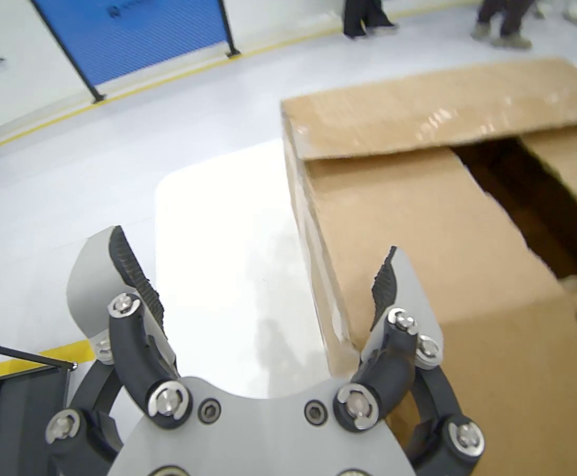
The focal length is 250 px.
Prompt: the depth at the spot at pixel (426, 18)?
Response: 2.40m

Prompt: Find how much deeper the spot at pixel (135, 71) is than the spot at pixel (379, 337) in this image.
Response: 2.20m

Prompt: What's the distance to the spot at pixel (41, 9) from the camera position?
Response: 1.64m

Prompt: Guess how far the spot at pixel (158, 151) is from the lens.
Response: 1.68m

Prompt: How far away from the viewer does the spot at pixel (138, 244) sit?
Response: 1.25m

Prompt: Estimate the distance from the camera to the spot at pixel (394, 48).
Response: 2.11m

